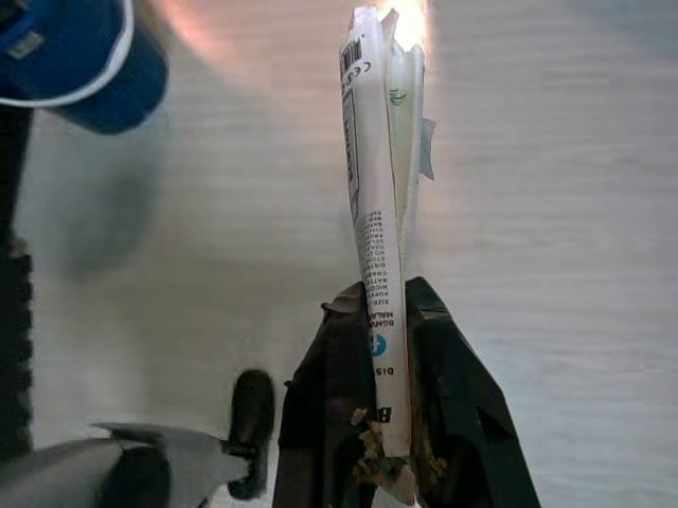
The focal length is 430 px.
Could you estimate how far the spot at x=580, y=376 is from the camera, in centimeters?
59.0 cm
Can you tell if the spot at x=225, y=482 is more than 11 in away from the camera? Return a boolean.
true
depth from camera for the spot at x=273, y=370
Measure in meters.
0.657 m
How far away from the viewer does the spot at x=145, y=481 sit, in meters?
0.349 m
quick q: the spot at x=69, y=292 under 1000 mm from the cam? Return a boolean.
true
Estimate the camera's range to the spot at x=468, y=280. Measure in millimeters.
627 mm
